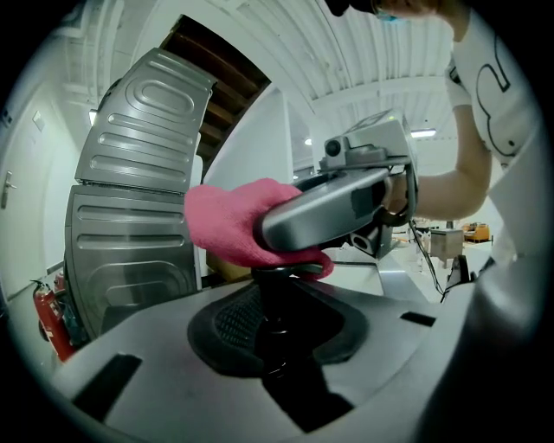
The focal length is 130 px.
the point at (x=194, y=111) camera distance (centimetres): 50
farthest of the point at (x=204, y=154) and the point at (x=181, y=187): point at (x=204, y=154)
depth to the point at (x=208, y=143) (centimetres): 160
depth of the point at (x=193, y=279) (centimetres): 49
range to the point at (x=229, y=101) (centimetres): 125
